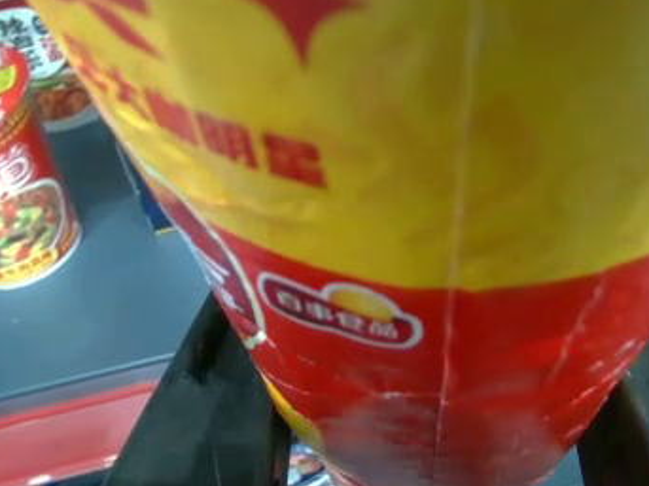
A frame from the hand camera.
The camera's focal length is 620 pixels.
Q: which of pixel (65, 125) and pixel (48, 449) does the camera see from farther away
A: pixel (65, 125)
Q: Pixel (91, 171) and pixel (67, 225): which is further from the camera?
A: pixel (91, 171)
Q: I'd like the distance from the camera to pixel (40, 426). I need it in centimeters.
A: 30.9 cm
